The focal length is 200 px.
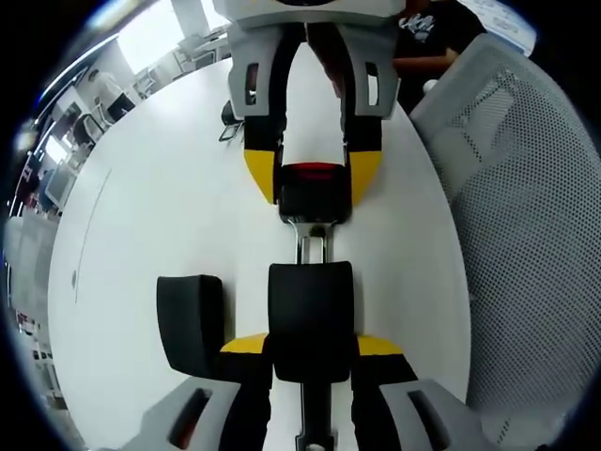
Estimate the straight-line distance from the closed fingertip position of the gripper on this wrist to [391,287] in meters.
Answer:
0.061

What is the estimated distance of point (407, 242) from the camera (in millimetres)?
138

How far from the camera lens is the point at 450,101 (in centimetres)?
14.1

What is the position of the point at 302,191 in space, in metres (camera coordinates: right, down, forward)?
(-0.005, -0.034, 0.138)

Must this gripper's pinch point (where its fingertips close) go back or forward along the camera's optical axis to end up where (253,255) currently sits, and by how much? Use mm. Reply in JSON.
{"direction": "forward", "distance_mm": 31}

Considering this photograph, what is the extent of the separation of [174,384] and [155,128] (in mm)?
425

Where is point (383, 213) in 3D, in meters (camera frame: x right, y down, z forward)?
(0.059, -0.020, 0.149)

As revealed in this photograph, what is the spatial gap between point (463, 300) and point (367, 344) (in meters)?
0.097

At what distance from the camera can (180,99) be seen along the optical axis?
295 mm

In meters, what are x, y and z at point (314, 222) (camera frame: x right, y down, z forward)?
(0.003, -0.012, 0.141)

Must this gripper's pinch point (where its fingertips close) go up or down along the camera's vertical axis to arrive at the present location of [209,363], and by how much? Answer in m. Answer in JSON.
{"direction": "down", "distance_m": 0.023}

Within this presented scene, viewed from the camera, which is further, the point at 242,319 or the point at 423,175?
the point at 423,175

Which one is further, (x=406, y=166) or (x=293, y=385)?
(x=406, y=166)

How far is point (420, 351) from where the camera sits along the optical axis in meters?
0.109

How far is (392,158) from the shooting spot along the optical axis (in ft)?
0.551

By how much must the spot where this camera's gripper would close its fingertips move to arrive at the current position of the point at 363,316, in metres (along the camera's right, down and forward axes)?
(0.033, -0.007, 0.009)

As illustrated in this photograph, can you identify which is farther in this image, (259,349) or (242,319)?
(242,319)

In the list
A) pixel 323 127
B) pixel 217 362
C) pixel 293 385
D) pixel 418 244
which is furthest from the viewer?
pixel 323 127

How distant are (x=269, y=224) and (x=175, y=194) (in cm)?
12.6

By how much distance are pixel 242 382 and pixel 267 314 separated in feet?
0.244

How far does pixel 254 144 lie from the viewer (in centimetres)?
11.3

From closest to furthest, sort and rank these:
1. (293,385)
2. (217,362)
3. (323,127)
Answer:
(217,362), (293,385), (323,127)

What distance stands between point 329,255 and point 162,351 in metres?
0.174

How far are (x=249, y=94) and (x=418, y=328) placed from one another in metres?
0.190

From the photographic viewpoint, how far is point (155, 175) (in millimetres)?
200

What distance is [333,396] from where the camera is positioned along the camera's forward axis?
0.345 ft

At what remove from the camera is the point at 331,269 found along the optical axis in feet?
0.355
